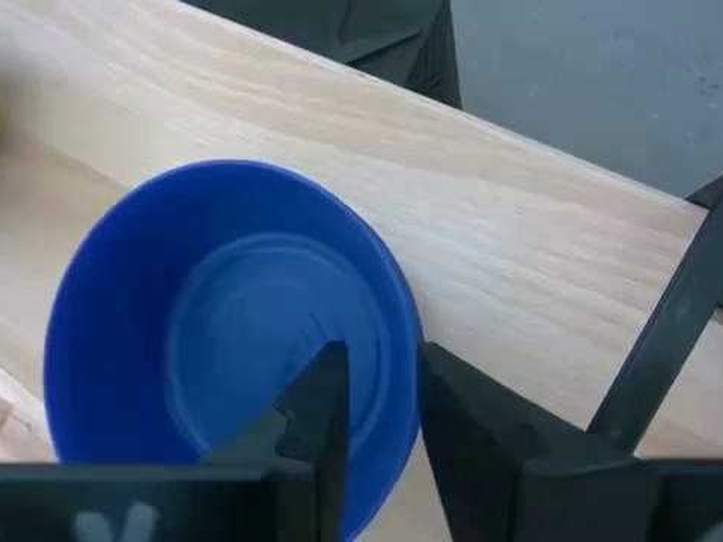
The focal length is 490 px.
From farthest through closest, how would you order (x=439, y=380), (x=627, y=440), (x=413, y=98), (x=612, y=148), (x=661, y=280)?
(x=612, y=148), (x=413, y=98), (x=661, y=280), (x=627, y=440), (x=439, y=380)

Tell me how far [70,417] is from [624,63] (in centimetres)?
121.1

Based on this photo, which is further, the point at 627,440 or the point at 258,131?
the point at 258,131

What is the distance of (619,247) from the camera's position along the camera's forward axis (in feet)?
0.55

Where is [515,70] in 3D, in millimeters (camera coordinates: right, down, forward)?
(341, -446, 1105)

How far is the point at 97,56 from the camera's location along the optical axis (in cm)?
23.4

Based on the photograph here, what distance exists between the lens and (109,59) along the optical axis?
0.23 m

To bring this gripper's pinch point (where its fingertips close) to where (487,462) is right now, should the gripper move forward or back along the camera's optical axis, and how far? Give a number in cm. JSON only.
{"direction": "back", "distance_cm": 4.0}

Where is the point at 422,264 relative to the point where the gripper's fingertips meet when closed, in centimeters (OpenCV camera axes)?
(1.8, -2.2, 7.3)

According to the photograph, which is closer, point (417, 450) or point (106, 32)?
point (417, 450)

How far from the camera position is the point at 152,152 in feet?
0.72

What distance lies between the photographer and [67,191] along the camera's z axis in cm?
22.8

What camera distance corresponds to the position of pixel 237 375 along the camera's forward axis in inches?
6.82

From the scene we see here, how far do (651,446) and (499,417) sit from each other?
0.27 meters

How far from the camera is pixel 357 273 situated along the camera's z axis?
165 millimetres

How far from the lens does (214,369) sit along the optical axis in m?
0.17

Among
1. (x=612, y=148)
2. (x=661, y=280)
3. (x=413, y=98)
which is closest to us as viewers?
(x=661, y=280)

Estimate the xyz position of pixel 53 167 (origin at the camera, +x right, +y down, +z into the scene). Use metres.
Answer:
(-0.152, -0.051, 0.232)

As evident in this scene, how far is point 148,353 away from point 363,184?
0.10 metres

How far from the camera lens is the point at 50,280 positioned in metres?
0.22

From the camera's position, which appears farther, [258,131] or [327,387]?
[258,131]

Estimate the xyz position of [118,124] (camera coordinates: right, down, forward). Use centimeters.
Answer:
(-11.5, -7.0, 22.5)

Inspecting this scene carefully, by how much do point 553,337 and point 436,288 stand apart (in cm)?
4.3

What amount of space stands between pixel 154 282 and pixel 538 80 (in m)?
1.11

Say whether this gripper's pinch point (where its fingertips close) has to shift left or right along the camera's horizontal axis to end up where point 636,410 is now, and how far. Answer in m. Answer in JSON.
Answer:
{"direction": "right", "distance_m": 0.069}

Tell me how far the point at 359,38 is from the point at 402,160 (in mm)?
581

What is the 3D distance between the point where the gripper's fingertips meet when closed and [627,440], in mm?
75
